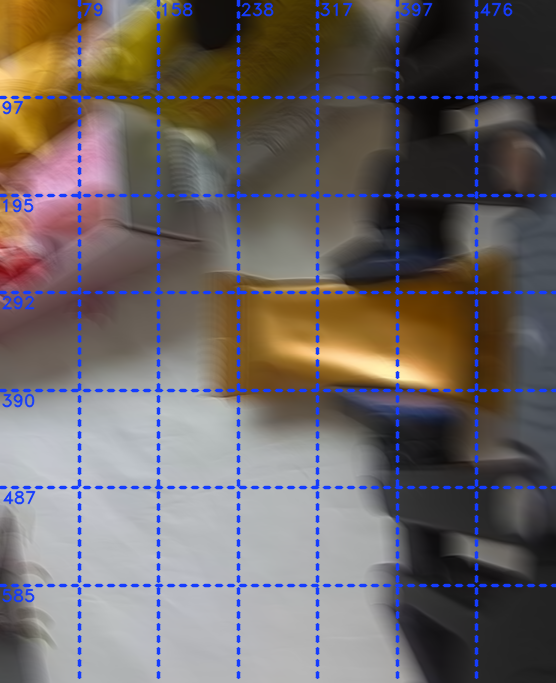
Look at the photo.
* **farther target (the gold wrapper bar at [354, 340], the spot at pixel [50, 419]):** The spot at pixel [50, 419].
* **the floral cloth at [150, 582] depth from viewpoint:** 9.4 in.
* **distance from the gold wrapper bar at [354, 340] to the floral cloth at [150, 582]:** 6.2 in.
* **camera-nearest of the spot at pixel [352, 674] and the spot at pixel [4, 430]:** The spot at pixel [352, 674].
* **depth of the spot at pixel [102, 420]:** 10.4 in.
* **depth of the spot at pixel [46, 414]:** 11.6 in.
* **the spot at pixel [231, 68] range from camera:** 6.5 in.
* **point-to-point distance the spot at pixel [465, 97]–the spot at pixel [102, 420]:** 8.8 in.
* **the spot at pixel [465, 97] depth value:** 3.4 in.
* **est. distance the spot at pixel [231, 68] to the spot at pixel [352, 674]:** 8.0 in.
